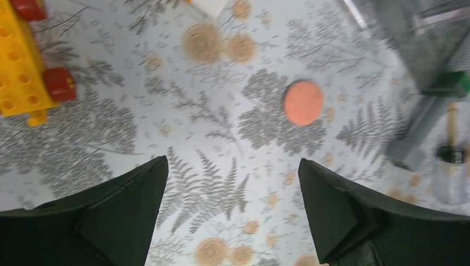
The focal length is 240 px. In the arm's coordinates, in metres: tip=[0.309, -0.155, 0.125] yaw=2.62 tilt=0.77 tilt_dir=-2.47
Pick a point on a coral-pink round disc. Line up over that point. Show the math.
Coral-pink round disc: pixel (303, 102)
Where the gripper would land: (198, 136)
Offset right in the picture ≈ 0.124 m
Offset up in the picture ≈ 0.035 m
Picture right, in the arm's axes = (cos(yaw), sin(yaw)) = (cos(2.62), sin(2.62)) = (-0.867, 0.498)
Picture up, in the arm's axes = (-sin(yaw), cos(yaw)) = (-0.498, -0.867)
Move = offset right × picture right + offset up × picture up = 0.124 × (-0.867, 0.498) + 0.035 × (-0.498, -0.867) = (-0.125, 0.031) m
New position = tip + move = (0.309, -0.155) + (-0.125, 0.031) = (0.184, -0.124) m
Length of the move = √((-0.125)² + 0.031²) = 0.129 m
Lined up to begin with (within 0.02 m)? 0.129 ≥ 0.02, so no
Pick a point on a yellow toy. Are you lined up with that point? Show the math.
Yellow toy: pixel (22, 66)
Where the gripper would land: (198, 136)
Offset right in the picture ≈ -0.134 m
Offset up in the picture ≈ 0.064 m
Picture right, in the arm's axes = (cos(yaw), sin(yaw)) = (cos(2.62), sin(2.62)) = (-0.867, 0.498)
Picture up, in the arm's axes = (-sin(yaw), cos(yaw)) = (-0.498, -0.867)
Move = offset right × picture right + offset up × picture up = -0.134 × (-0.867, 0.498) + 0.064 × (-0.498, -0.867) = (0.084, -0.122) m
New position = tip + move = (0.309, -0.155) + (0.084, -0.122) = (0.393, -0.277) m
Length of the move = √(0.084² + (-0.122)²) = 0.148 m
Lined up (within 0.02 m)? 0.148 ≥ 0.02, so no
